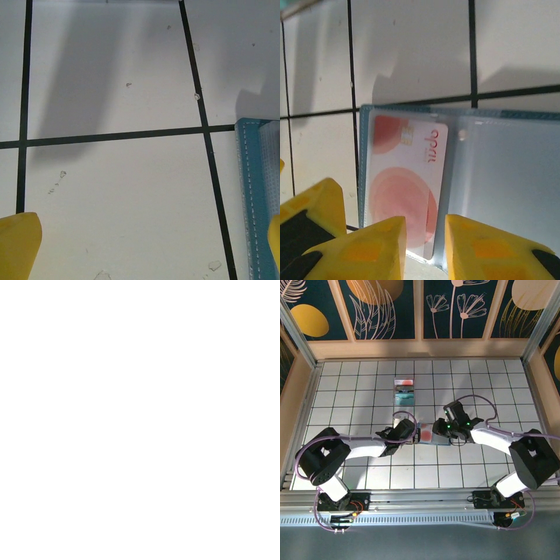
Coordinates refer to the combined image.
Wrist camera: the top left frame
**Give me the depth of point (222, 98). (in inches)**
5.4in, roughly.

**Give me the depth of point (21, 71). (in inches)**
5.3in, roughly.

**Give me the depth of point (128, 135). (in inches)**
5.0in, roughly.

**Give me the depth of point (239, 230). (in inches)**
4.5in, roughly.

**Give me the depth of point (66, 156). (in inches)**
4.8in, roughly.

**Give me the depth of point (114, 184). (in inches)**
4.7in, roughly.

